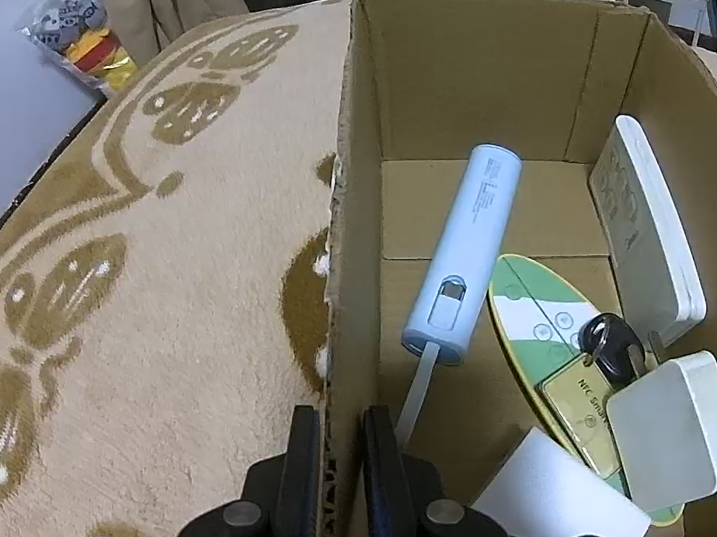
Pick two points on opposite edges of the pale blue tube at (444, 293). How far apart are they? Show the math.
True size ≈ 2.7 cm
Edge pixels: (421, 285), (482, 308)
Size in the image = sqrt((482 - 421)^2 + (308 - 285)^2) = 65 px
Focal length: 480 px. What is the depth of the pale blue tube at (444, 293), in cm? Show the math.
Depth = focal length * true size / size in the image = 480 * 2.7 / 65 = 19.9 cm
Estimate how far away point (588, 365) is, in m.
0.178
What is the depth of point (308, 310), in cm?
23.2
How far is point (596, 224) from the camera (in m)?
0.225
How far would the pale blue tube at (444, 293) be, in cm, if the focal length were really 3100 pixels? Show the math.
Depth = focal length * true size / size in the image = 3100 * 2.7 / 65 = 128.8 cm
